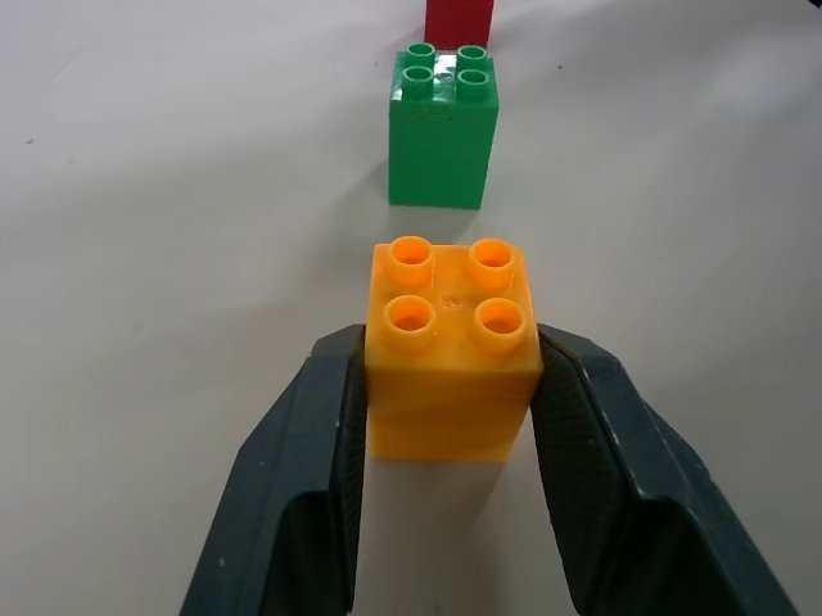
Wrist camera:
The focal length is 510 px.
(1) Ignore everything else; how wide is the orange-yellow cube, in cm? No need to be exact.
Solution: 3cm
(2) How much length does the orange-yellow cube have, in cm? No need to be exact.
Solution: 5cm
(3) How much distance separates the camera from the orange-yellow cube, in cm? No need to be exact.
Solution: 9cm
